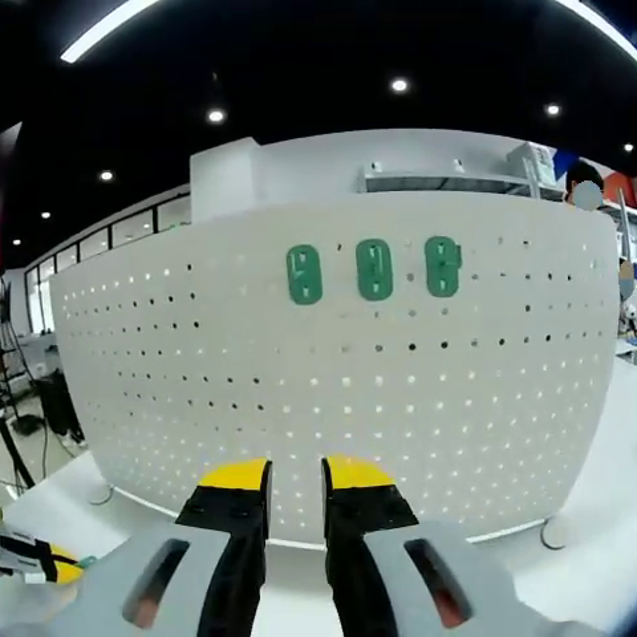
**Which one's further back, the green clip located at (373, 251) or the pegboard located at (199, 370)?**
The pegboard

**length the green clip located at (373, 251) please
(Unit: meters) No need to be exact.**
0.04 meters

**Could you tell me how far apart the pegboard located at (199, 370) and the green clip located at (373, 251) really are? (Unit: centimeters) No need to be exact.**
18 centimeters

